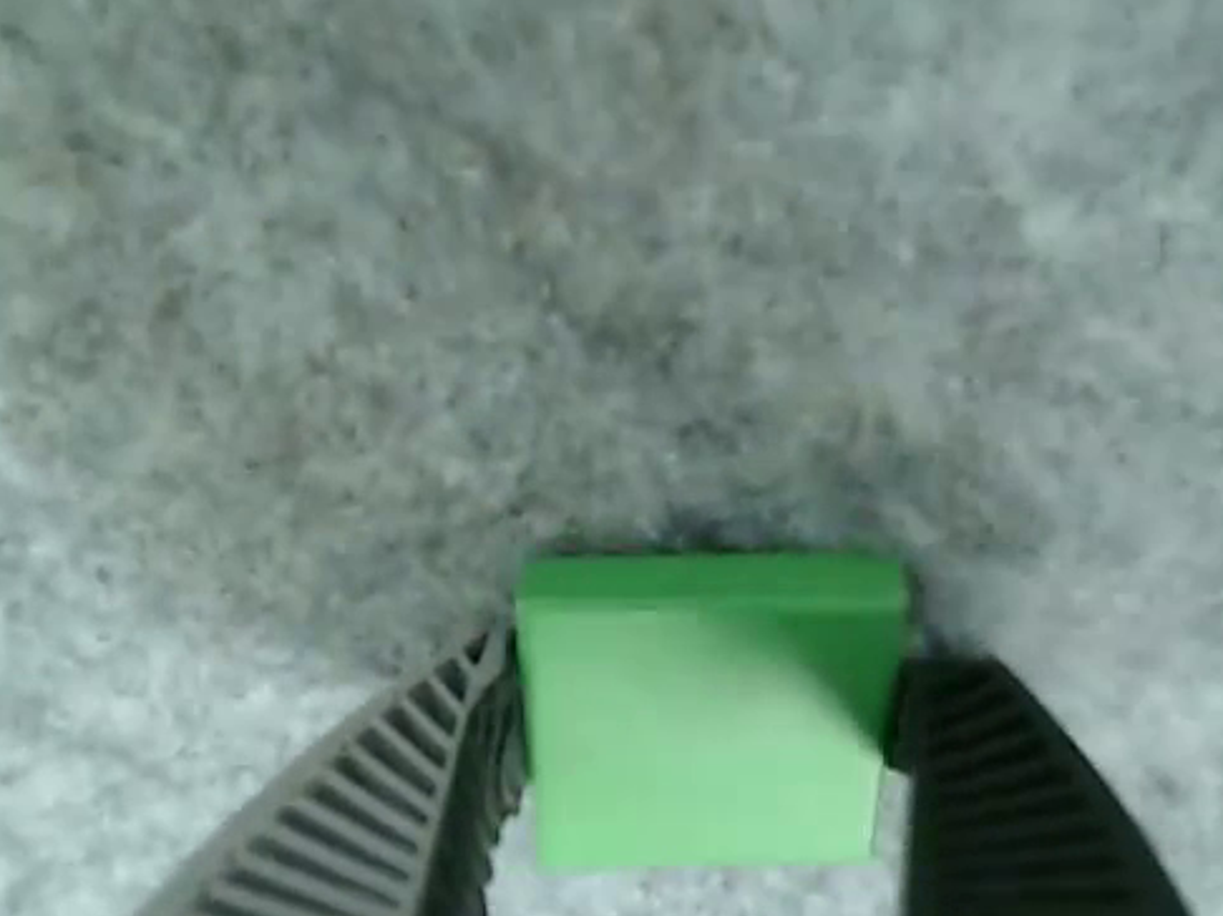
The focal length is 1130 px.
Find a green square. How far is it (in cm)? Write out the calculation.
Location: (710, 690)
Edges: (526, 715), (886, 705)
Apparent size = √((886 - 526)² + (715 - 705)²) = 360 px
True size ≈ 3.6 cm
Distance from the camera = focal length × true size / apparent size = 1130 × 3.6 / 360 = 11.3 cm
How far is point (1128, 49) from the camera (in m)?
0.094
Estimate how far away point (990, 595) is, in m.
0.119
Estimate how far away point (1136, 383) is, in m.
0.109
